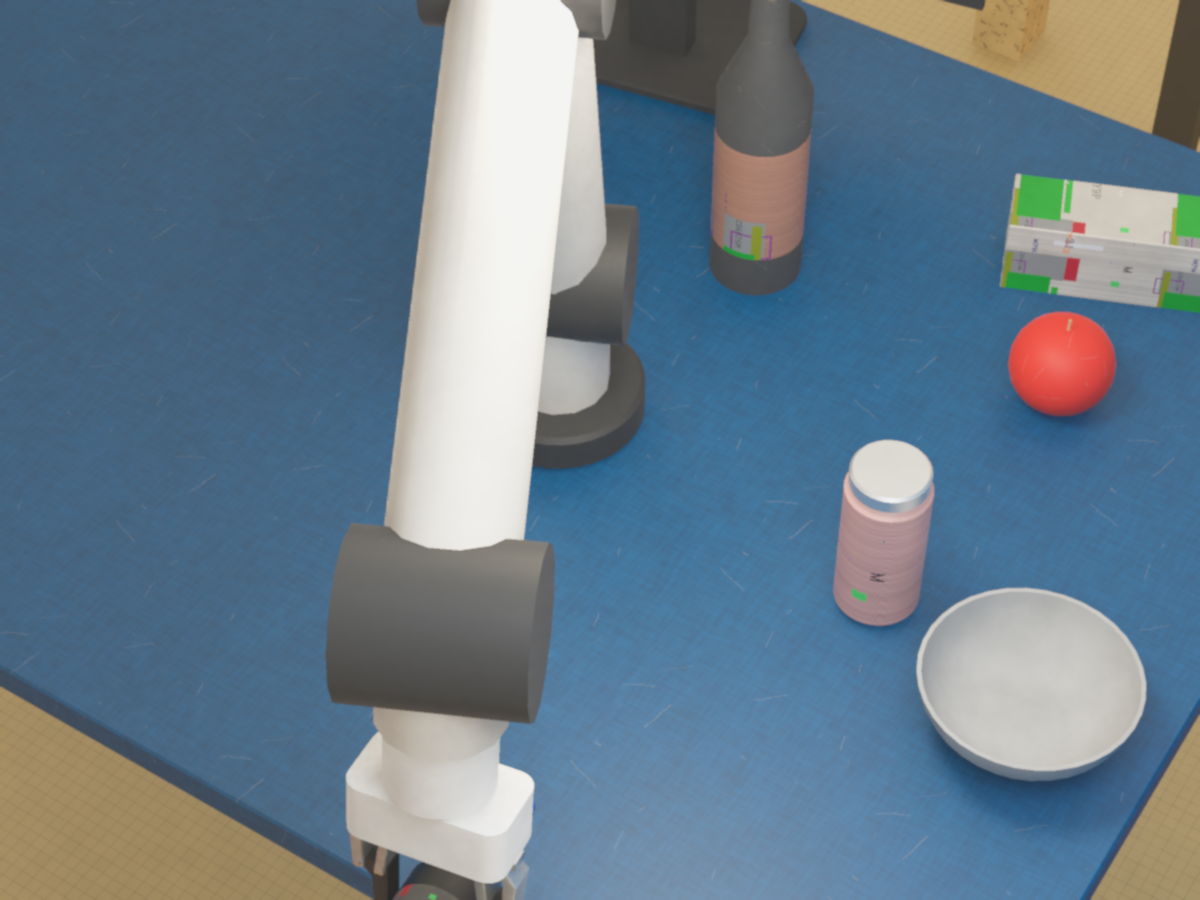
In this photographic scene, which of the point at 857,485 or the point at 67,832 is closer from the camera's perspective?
the point at 857,485

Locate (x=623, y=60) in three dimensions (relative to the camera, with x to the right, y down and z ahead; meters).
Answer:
(0.021, -0.350, 2.255)

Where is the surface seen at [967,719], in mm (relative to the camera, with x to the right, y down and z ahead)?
(259, 190, 1771)

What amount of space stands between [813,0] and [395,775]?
8.247 ft

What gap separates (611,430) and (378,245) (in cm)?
31.1

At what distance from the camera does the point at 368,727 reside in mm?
1775

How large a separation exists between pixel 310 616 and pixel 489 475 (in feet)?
1.565

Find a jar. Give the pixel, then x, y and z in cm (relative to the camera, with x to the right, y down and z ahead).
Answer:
(883, 532), at (19.8, 5.8, 175.0)

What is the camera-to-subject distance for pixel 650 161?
2.178m

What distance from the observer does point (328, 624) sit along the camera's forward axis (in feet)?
4.494

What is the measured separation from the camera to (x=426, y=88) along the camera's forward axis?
7.366ft

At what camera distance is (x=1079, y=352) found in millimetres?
1921

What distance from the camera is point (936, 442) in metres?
1.956

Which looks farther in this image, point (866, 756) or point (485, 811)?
point (866, 756)

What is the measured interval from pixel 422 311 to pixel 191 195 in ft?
2.519

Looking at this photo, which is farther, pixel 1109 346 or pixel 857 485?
pixel 1109 346

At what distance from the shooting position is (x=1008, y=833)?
5.621ft

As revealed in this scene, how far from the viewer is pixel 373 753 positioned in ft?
4.942
